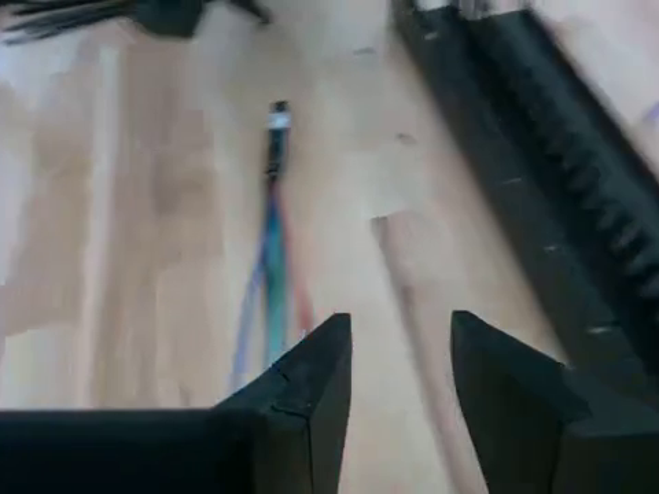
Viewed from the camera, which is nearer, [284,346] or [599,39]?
[284,346]

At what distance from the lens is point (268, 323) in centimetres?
24.8

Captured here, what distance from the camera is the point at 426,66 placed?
304mm

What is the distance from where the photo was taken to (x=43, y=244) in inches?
11.50

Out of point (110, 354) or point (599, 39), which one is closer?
point (110, 354)

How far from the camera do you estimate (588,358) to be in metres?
0.20

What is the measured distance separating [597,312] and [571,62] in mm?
210

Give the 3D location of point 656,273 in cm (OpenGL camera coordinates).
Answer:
(15.7, -1.3, -20.1)

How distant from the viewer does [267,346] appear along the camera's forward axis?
24.2cm

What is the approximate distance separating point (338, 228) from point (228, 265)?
0.07 m

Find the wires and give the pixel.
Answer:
[272, 261]

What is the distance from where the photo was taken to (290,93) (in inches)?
12.98

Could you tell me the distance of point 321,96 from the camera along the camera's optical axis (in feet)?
1.06

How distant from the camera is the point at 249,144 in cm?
31.1

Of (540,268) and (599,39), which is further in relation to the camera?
(599,39)

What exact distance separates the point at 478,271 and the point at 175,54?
0.961 ft

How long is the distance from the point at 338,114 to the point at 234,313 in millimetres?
156

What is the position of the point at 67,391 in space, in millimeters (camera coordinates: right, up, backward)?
(-139, -77, -245)
